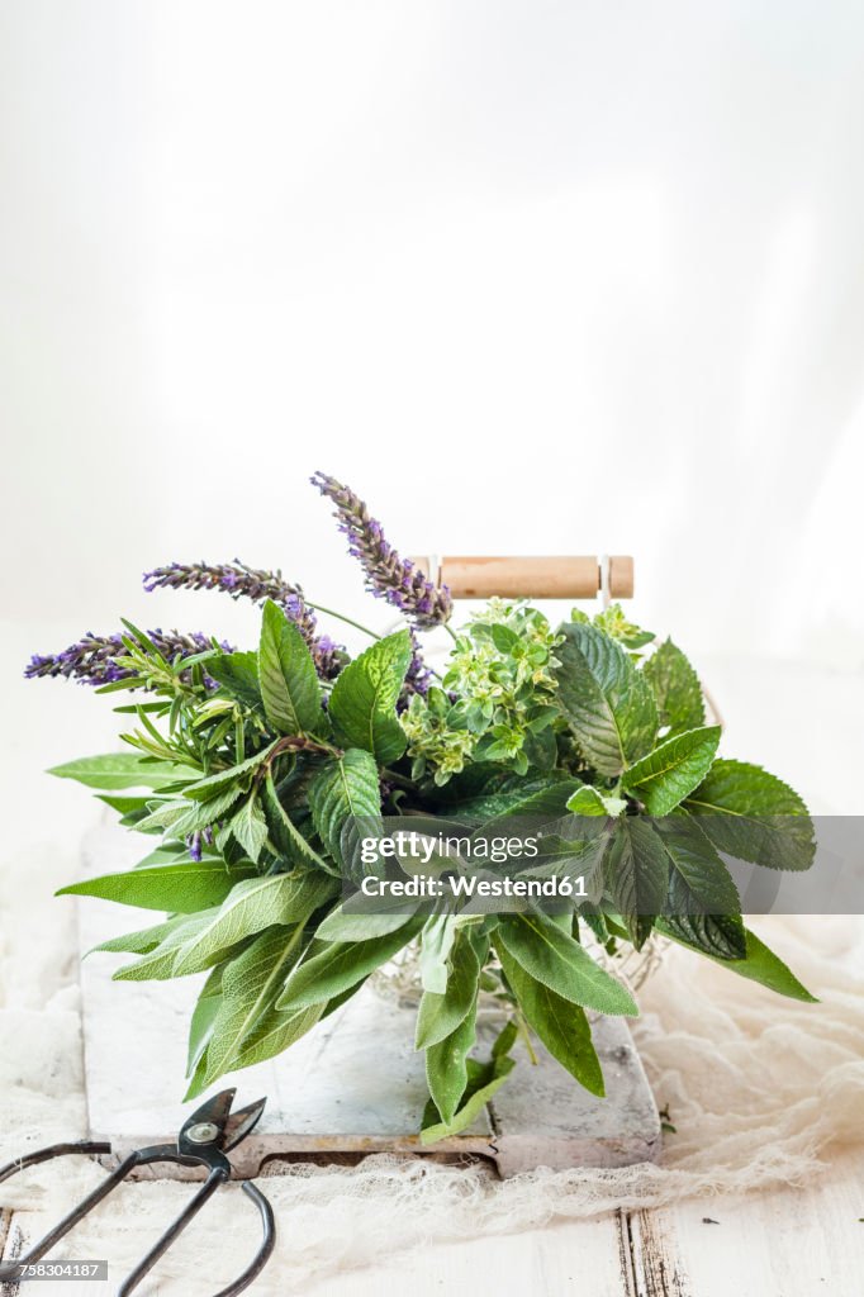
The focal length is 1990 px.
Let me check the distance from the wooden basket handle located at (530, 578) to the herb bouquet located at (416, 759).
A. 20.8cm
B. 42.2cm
A.
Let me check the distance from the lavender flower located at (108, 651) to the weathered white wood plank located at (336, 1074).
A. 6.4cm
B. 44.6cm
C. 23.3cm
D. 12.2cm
C.
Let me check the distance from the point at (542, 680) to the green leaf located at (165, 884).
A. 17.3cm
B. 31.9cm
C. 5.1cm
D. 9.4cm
A.
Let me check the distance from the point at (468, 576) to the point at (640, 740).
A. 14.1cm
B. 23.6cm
B.
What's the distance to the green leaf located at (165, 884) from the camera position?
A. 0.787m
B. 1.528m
A.
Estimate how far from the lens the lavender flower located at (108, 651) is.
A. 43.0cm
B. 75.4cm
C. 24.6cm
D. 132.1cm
B.
